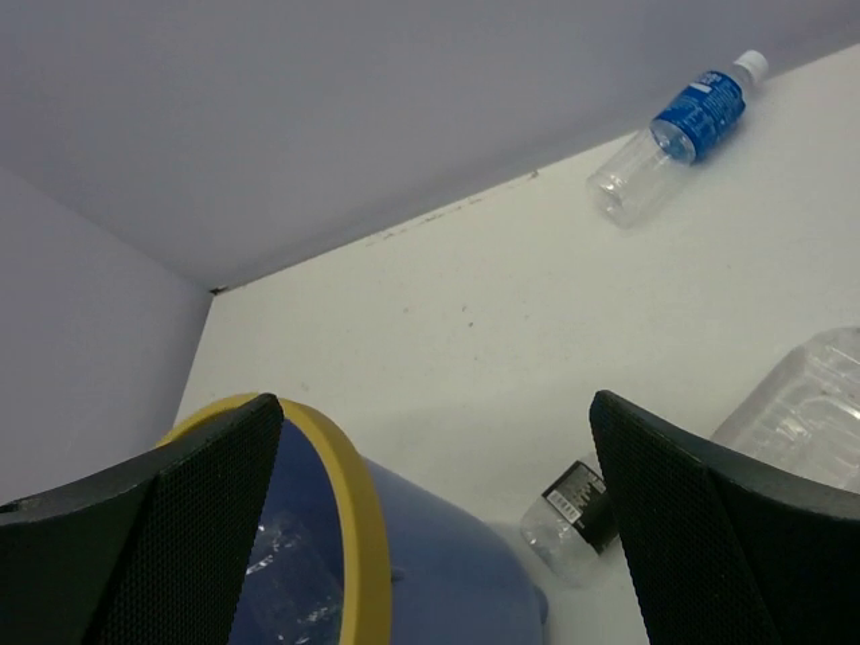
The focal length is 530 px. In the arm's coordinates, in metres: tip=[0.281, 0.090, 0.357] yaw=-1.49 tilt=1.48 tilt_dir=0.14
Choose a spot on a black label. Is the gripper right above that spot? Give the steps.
Black label: at (578, 496)
Where the gripper would land: (694, 570)
Gap right in the image: about -0.060 m
Gap up in the image: about 0.050 m
Image right, in the arm's axes = (cos(yaw), sin(yaw)) = (cos(-1.49), sin(-1.49)) = (0.081, -0.997)
Image up, in the arm's axes = (-sin(yaw), cos(yaw)) = (0.997, 0.081)
Move = gap right * image right + gap up * image up = -0.060 * (0.081, -0.997) + 0.050 * (0.997, 0.081) = (0.045, 0.064) m
Goal = tip + move = (0.281, 0.090) + (0.045, 0.064) = (0.326, 0.154) m
Distance to move = sqrt(0.045^2 + 0.064^2) = 0.078 m
Lined up (within 0.02 m)? 0.078 >= 0.02, so no
